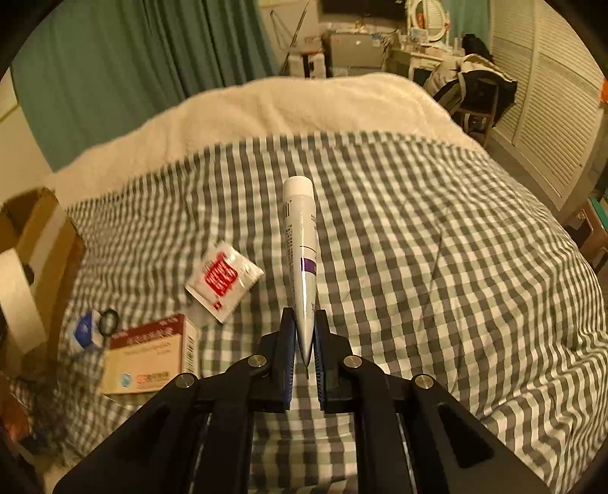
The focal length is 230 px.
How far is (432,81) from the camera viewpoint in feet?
3.352

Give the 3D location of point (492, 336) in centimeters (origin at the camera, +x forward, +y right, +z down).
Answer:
(13.7, 15.6, 6.7)

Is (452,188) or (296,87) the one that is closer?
(452,188)

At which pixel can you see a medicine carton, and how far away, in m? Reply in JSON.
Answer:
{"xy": [151, 357], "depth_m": 0.154}

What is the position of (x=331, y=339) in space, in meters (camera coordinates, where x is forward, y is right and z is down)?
(0.091, 0.011, 0.035)

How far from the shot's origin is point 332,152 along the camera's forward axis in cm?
28.5

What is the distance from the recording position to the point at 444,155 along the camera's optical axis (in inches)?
10.77

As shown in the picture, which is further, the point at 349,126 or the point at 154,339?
the point at 349,126

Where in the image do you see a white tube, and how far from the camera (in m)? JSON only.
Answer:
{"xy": [302, 247], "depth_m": 0.115}

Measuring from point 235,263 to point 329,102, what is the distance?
0.313 metres

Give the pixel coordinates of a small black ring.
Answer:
(109,322)

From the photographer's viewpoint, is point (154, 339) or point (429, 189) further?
point (429, 189)

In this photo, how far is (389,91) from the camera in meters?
0.384

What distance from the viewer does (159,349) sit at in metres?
0.158

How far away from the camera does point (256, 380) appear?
6.8cm

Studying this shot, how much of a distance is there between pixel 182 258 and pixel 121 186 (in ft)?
0.903

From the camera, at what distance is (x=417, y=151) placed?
27.5cm

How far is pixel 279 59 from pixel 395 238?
84.24 inches

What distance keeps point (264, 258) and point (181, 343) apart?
0.111 m

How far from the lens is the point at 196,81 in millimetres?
1606
